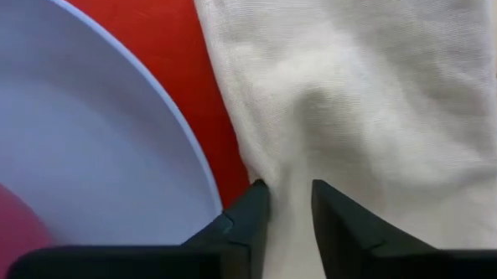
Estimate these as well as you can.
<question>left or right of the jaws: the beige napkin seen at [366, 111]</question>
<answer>Right</answer>
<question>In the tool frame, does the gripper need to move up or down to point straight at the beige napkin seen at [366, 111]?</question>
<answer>Up</answer>
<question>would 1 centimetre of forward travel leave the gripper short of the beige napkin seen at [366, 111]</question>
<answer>Yep</answer>
